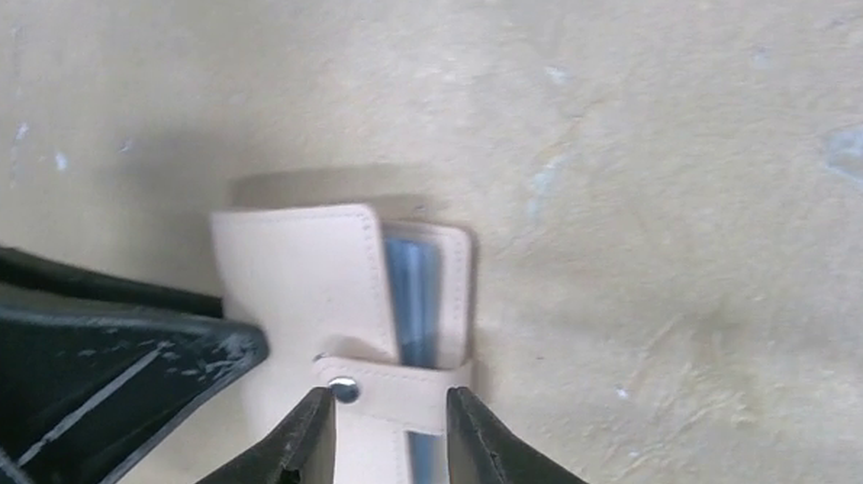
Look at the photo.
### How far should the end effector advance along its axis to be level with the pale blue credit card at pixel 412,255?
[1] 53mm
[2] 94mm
1

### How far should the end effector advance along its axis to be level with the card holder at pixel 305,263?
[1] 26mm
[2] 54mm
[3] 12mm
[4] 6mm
2

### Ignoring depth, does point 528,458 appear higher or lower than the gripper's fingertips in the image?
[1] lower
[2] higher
1

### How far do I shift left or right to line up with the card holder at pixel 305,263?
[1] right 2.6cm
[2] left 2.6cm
2

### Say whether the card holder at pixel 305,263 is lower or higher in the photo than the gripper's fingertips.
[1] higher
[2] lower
1

